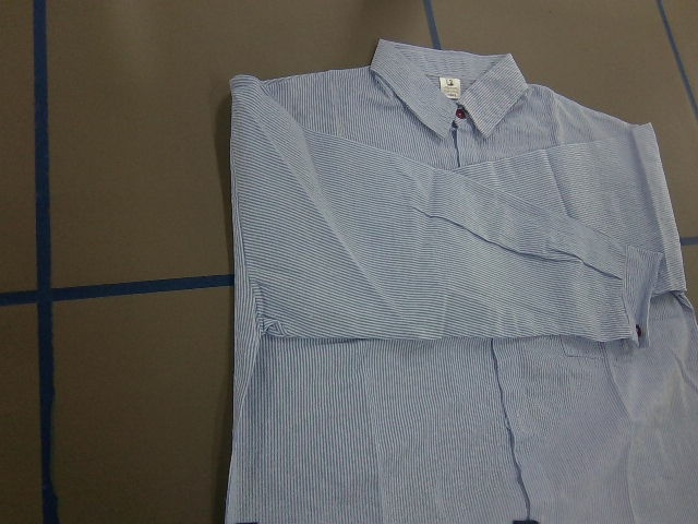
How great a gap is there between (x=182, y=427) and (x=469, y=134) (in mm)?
409

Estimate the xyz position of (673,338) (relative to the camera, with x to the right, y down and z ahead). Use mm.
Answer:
(365, 83, 571)

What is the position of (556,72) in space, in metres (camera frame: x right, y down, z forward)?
(0.259, -0.241, 0.633)

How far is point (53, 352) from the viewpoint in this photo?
373 mm

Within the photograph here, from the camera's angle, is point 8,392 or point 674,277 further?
point 674,277

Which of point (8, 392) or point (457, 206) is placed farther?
point (457, 206)

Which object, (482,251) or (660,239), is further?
(660,239)

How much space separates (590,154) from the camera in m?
0.609

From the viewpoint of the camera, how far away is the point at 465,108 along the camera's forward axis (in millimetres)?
560

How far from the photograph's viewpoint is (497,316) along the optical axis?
1.627ft

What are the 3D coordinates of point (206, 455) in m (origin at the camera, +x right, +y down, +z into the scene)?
(-0.109, 0.146, 0.388)

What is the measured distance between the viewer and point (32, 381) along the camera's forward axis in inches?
14.33

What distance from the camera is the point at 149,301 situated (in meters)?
0.404

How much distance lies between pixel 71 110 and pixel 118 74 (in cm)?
5.3

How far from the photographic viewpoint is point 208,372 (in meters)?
0.405

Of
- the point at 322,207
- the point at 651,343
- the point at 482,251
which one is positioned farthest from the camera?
the point at 651,343

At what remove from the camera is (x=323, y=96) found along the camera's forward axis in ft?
1.675

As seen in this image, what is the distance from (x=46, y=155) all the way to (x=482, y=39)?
0.485 meters

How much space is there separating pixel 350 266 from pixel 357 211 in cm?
5.9

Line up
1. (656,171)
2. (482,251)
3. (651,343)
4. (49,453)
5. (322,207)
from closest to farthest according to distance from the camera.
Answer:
(49,453)
(322,207)
(482,251)
(651,343)
(656,171)

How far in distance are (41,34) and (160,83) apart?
10.3 cm

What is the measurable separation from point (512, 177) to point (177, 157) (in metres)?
0.349

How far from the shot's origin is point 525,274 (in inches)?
20.67
